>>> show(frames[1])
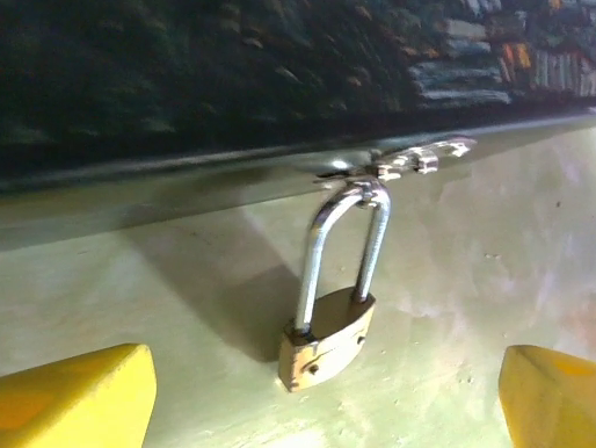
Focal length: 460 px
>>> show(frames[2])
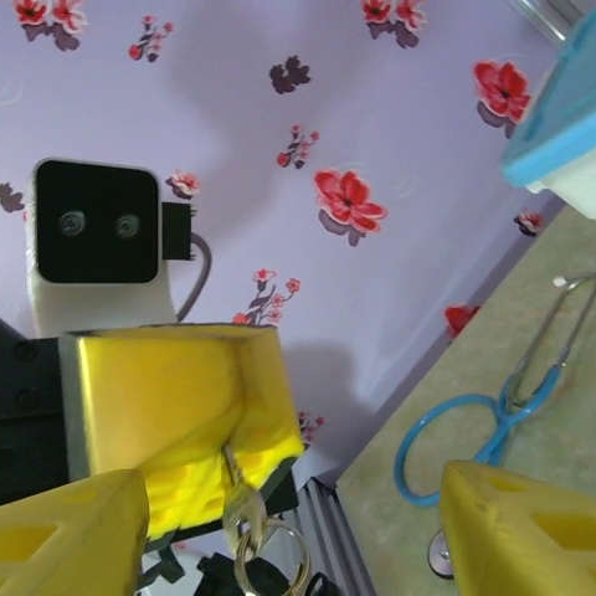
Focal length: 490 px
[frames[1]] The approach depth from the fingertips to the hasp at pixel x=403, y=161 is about 7 mm.
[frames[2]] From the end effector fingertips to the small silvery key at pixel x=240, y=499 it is 14 mm.
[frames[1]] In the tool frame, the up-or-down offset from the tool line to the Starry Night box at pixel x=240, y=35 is 62 mm up.
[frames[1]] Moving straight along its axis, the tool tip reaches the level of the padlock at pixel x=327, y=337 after 22 mm.
